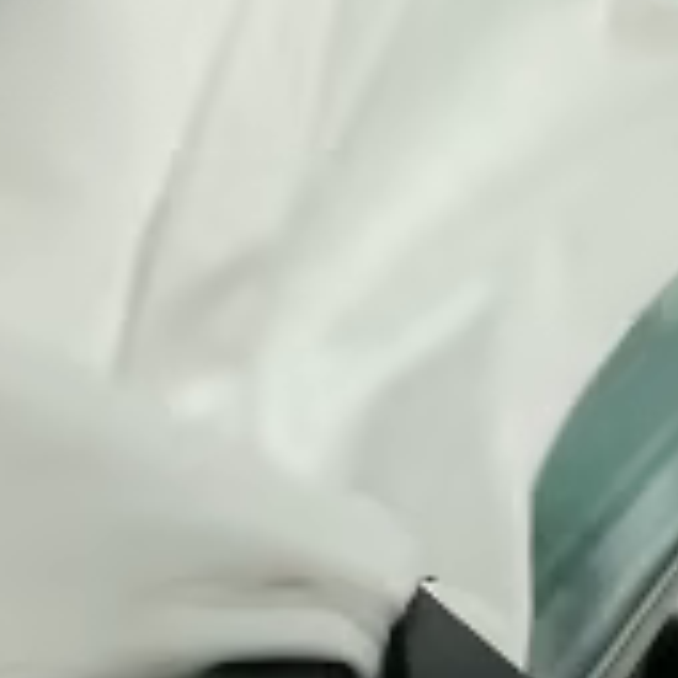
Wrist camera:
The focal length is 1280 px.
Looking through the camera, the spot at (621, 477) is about 26 inches away.
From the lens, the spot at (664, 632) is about 27 inches away.
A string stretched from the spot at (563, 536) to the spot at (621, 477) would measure 3 inches.
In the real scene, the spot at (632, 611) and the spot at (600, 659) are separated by 2 inches, point to point.
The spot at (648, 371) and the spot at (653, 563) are 4 inches apart.
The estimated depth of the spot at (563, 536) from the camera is 24 inches.
